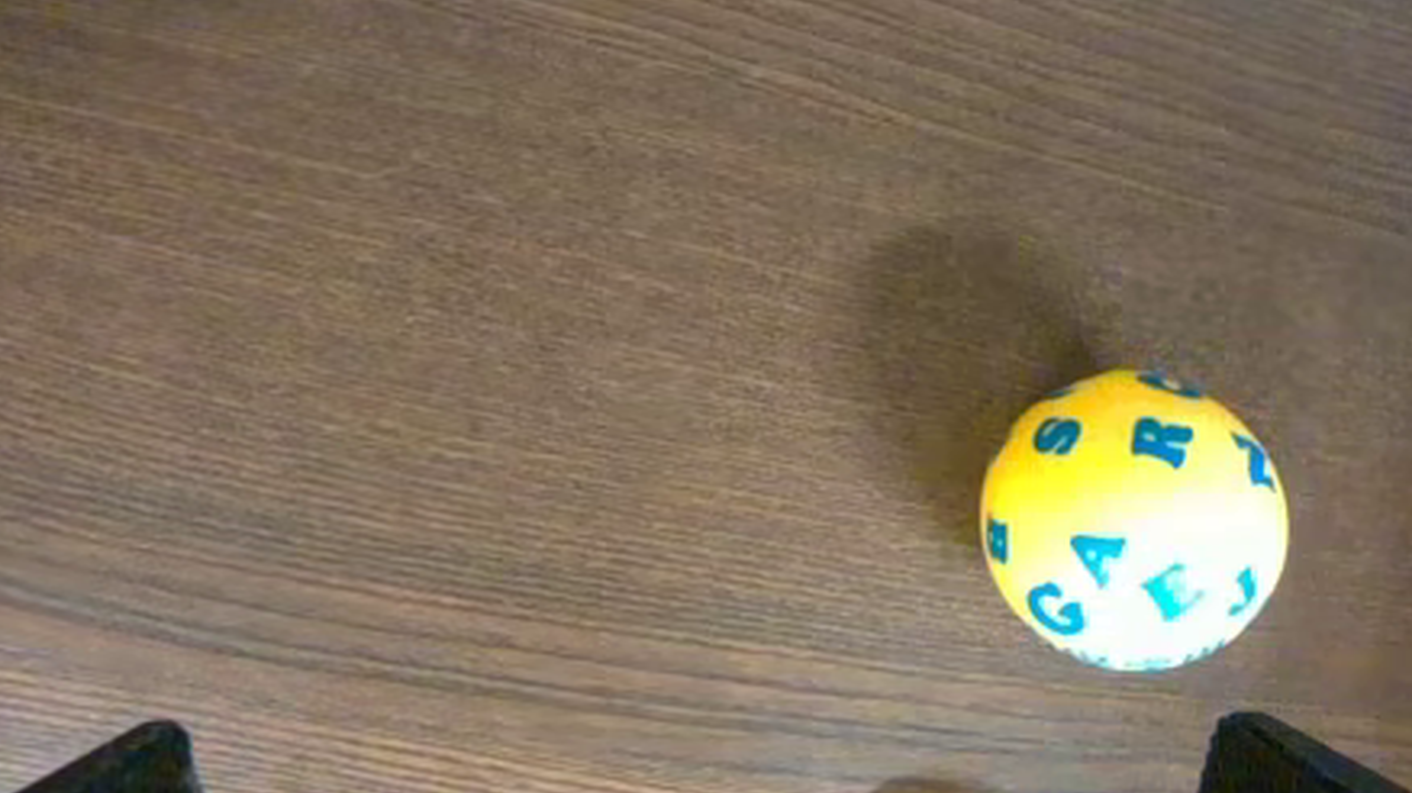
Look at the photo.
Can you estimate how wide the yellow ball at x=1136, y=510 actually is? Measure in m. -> 0.061 m
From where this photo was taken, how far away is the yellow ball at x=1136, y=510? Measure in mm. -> 211 mm
